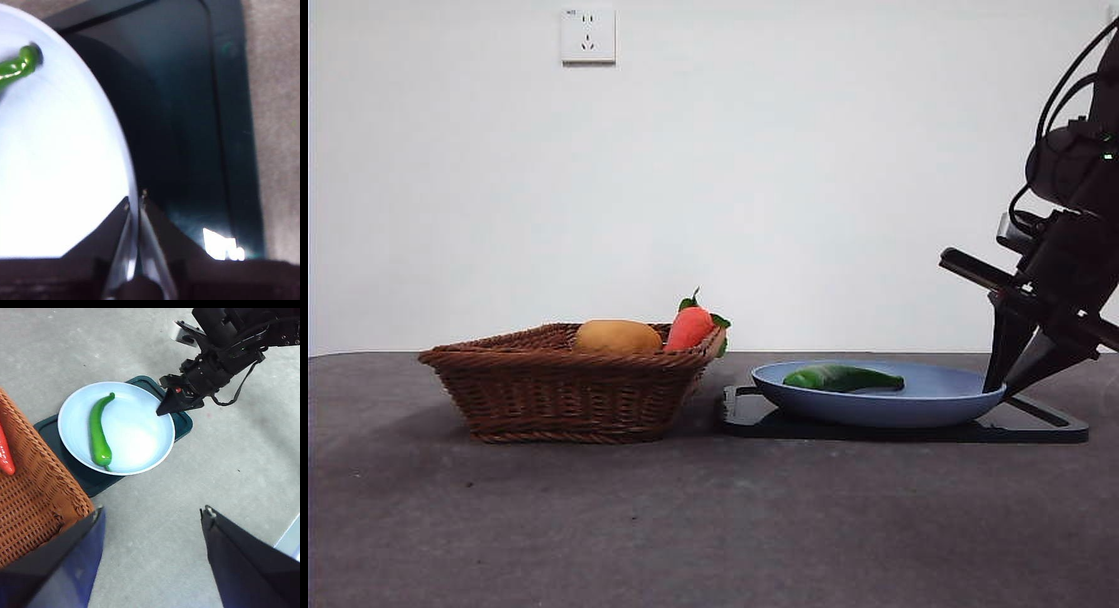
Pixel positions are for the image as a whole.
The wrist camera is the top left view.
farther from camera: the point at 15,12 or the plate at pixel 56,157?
The plate at pixel 56,157
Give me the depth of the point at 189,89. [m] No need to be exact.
About 0.13 m
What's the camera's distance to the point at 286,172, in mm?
About 122 mm
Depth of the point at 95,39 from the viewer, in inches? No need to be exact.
About 6 in
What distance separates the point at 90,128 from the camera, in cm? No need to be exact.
About 15 cm
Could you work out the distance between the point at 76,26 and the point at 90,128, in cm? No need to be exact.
About 6 cm
